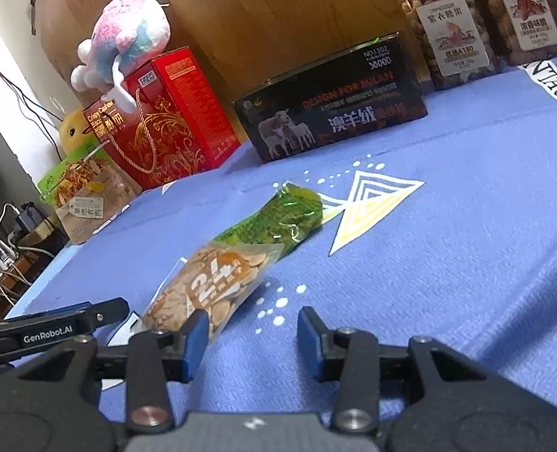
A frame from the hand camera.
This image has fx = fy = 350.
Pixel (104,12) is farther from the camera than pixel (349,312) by 0.25 metres.
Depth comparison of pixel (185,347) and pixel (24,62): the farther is pixel (24,62).
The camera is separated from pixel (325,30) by 0.45 metres.
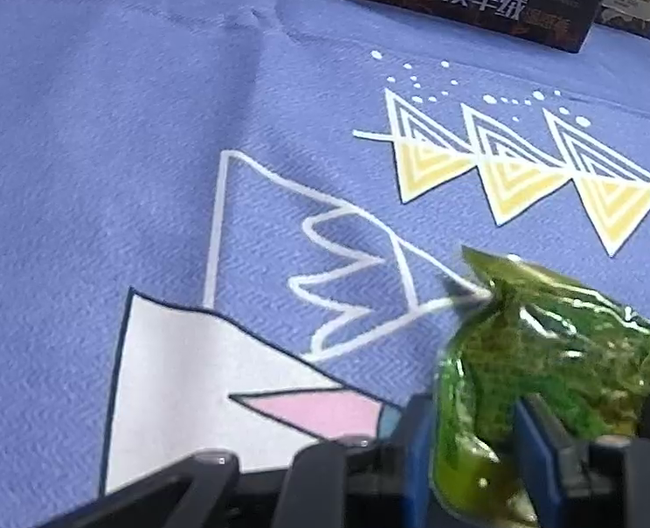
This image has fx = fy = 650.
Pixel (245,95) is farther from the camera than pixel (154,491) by 0.15 metres.
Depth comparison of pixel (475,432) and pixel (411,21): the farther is pixel (411,21).
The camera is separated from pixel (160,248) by 0.18 metres.
